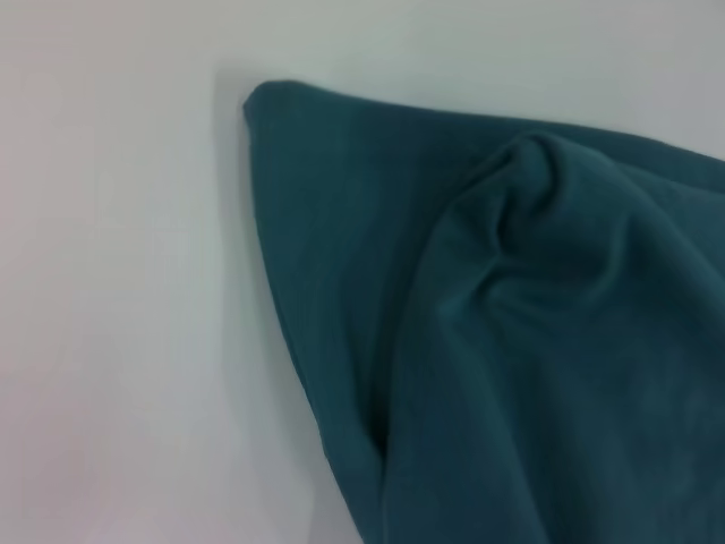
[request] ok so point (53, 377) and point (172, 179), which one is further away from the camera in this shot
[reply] Point (172, 179).
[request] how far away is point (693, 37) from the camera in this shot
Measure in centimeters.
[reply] 34.0 cm.
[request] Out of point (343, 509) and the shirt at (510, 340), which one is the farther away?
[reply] The shirt at (510, 340).
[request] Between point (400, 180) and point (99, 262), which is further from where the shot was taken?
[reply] Point (400, 180).
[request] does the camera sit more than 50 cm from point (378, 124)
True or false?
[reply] False.
